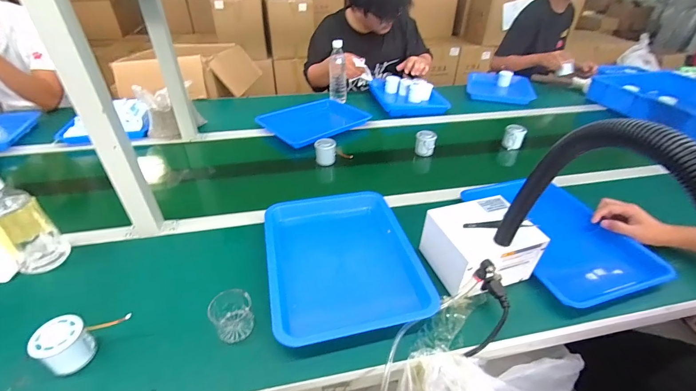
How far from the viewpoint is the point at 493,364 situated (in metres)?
0.649

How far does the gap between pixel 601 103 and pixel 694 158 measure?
4.297 feet

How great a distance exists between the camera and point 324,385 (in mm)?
477

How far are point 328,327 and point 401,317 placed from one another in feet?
0.392

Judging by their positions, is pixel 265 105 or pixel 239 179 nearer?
pixel 239 179

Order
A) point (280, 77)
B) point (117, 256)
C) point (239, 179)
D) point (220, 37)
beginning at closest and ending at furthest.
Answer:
point (117, 256), point (239, 179), point (220, 37), point (280, 77)

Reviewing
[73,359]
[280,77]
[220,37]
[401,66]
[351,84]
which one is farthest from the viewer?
[280,77]

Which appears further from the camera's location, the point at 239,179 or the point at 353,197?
the point at 239,179

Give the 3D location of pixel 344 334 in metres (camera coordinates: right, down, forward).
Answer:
(-0.005, 0.219, 0.516)

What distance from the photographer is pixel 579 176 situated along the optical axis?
87.1 cm

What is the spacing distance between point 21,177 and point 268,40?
1828 mm

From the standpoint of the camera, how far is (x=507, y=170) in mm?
1081

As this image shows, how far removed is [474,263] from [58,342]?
23.20 inches

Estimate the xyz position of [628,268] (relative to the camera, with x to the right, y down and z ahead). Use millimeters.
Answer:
(537, 140, 626)

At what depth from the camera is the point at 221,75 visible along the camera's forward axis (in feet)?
4.415

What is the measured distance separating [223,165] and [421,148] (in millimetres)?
666

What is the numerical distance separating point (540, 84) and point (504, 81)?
0.255m

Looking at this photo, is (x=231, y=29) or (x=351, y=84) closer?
(x=351, y=84)

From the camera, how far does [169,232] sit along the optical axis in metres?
0.673

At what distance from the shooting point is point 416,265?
1.892ft

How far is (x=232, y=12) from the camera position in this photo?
7.698ft

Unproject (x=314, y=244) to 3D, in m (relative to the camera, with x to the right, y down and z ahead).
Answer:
(-0.067, 0.100, 0.658)

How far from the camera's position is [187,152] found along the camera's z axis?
1.059 m
